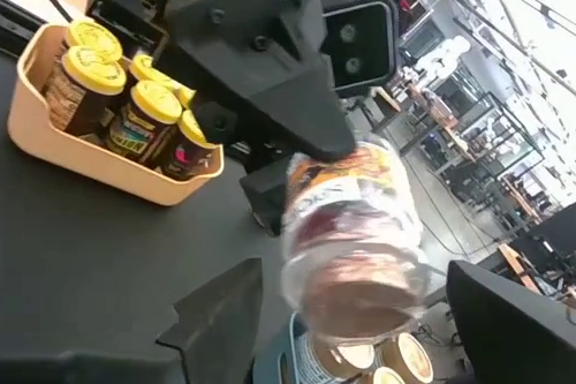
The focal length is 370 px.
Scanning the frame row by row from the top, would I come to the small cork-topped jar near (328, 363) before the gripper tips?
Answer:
No.
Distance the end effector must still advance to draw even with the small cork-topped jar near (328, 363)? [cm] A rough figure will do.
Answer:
17 centimeters.
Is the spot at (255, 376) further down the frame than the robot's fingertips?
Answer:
Yes.
